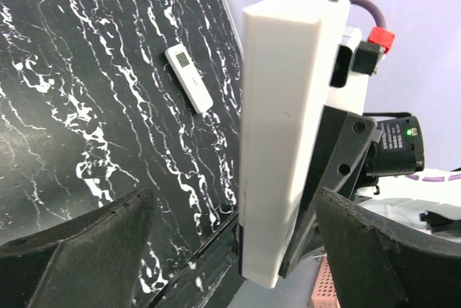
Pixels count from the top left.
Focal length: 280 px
How far ahead of the fingertips, along the gripper's axis, is the remote at x=180, y=60? Use millimeters. Tell me briefly. Close to 381 millimeters.
Need the left-right offset of the remote at x=180, y=60 wrt the fingertips. Use millimeters. Tell me briefly. 105 millimeters to the left, approximately.
